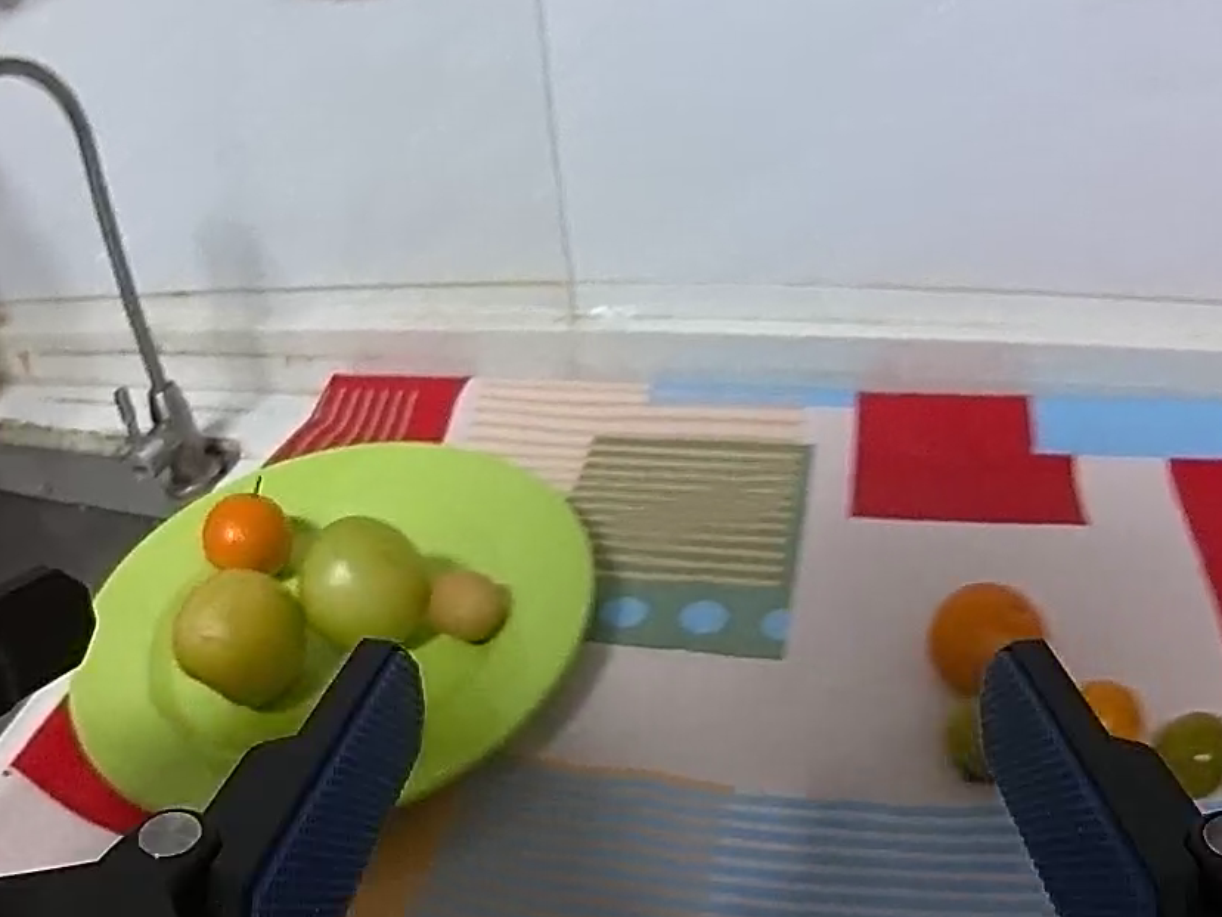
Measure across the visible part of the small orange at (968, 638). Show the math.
Physical size ≈ 3.8 cm
Endpoints: (934, 667), (1022, 594)
Size in pixels = √((1022 − 934)² + (667 − 594)²) = 114 px
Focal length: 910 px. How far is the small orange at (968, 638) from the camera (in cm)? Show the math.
Depth = focal length × physical size ÷ size in pixels = 910 × 3.8 ÷ 114 = 30.3 cm
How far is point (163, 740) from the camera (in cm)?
26.7
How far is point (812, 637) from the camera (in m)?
0.323
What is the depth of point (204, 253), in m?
0.500
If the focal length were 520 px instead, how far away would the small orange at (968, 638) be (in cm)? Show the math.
Depth = focal length × physical size ÷ size in pixels = 520 × 3.8 ÷ 114 = 17.3 cm
